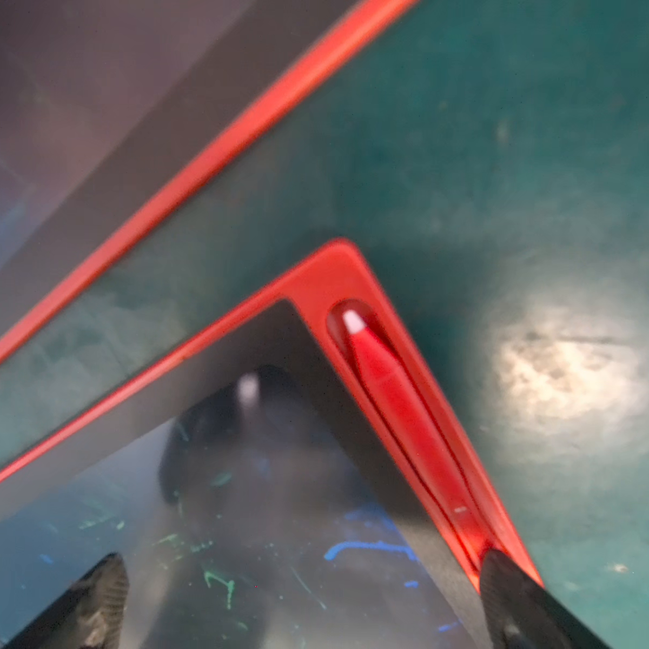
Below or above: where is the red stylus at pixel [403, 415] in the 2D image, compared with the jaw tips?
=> above
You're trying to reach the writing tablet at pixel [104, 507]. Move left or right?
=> left
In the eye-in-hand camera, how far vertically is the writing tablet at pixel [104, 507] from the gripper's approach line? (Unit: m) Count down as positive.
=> -0.003
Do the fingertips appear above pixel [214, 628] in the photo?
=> yes
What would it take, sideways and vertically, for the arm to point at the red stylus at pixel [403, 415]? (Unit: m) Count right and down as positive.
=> 0.022, -0.041
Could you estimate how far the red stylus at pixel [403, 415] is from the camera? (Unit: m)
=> 0.079
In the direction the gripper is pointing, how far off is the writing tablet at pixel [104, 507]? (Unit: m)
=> 0.014
